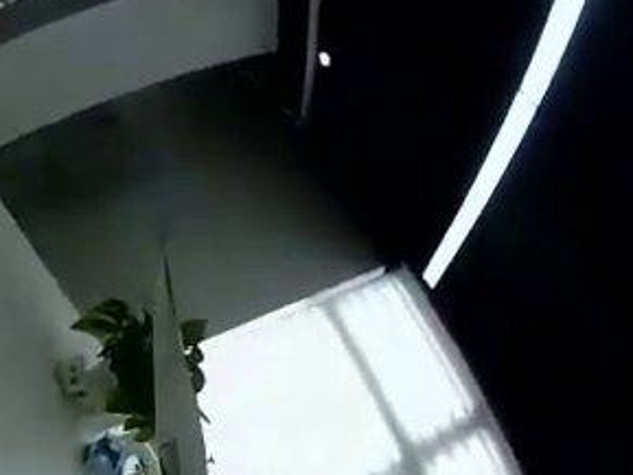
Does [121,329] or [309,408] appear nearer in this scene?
[121,329]

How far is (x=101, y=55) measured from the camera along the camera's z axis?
2.380 meters

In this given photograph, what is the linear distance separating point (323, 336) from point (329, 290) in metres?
0.300

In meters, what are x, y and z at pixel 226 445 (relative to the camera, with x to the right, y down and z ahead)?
(-0.455, 1.096, 2.240)

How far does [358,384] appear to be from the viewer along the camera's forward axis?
8.447 feet

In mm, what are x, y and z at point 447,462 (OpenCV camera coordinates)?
(835, 1236, 2421)

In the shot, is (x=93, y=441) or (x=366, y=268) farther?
(x=366, y=268)

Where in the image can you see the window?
(349,423)

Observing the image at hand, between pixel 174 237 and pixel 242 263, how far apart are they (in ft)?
1.528

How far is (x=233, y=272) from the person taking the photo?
2789 mm

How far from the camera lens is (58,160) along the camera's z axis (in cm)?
303.1

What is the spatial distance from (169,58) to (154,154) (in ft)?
2.632

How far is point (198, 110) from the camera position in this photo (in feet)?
11.505

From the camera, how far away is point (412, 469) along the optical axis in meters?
2.359

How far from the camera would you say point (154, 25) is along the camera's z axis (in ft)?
7.984

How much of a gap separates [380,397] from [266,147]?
1923 millimetres

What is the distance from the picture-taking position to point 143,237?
2.801 m

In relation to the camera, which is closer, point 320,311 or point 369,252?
point 320,311
